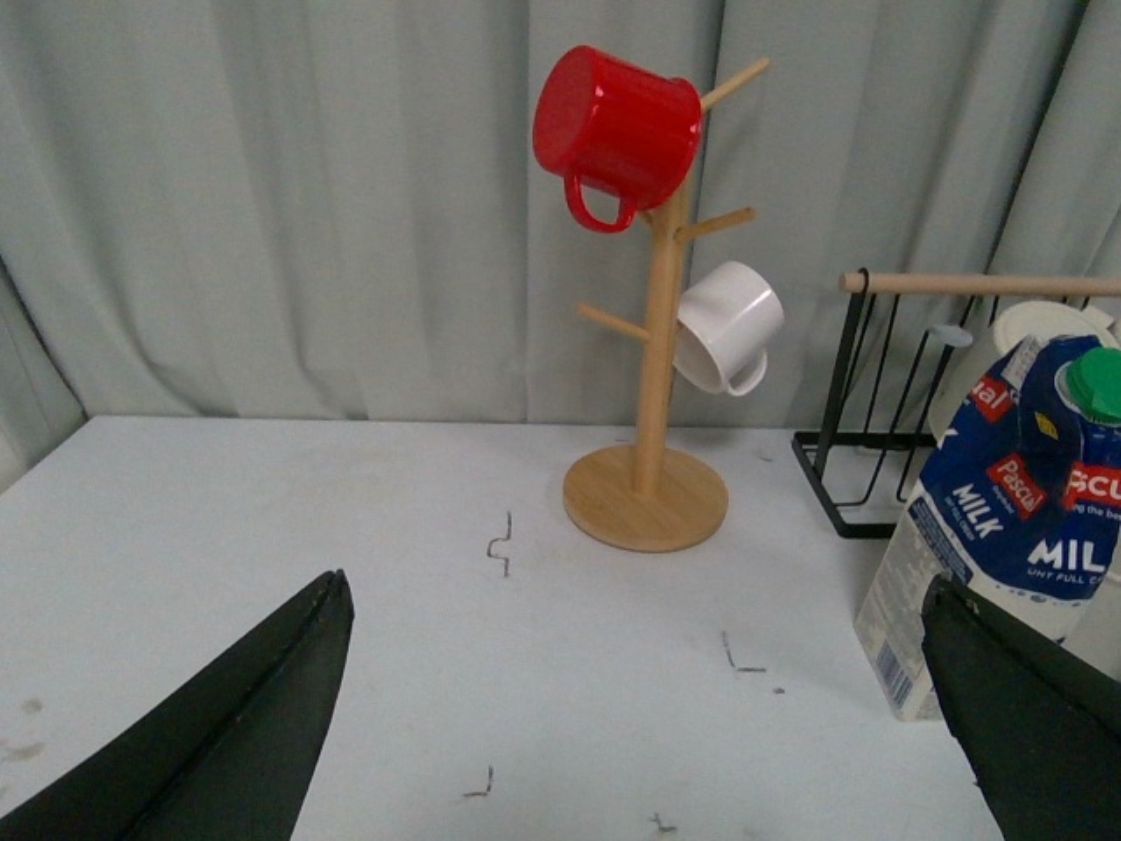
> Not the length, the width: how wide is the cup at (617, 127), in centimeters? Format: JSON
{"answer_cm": 8.9}
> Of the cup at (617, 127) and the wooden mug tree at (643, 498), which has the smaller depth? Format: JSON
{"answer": "cup"}
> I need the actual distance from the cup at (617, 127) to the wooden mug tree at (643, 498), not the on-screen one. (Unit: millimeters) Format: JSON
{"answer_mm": 267}
